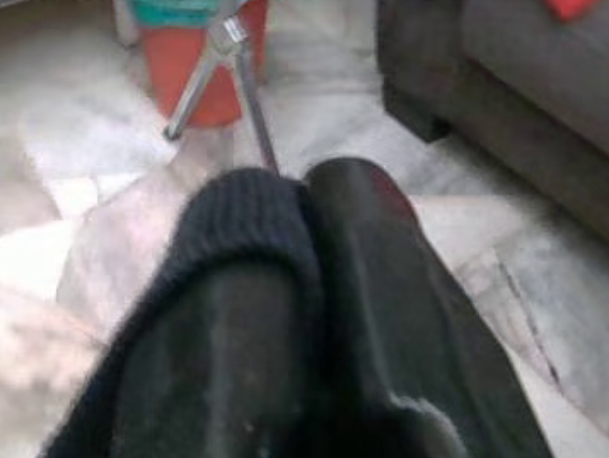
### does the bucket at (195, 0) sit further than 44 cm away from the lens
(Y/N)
Y

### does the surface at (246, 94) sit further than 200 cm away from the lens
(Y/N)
N

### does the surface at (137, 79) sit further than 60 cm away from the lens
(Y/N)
Y

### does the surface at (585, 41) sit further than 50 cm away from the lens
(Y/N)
Y

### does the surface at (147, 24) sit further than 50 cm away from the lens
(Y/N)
Y

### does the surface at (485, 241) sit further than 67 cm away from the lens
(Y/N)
Y

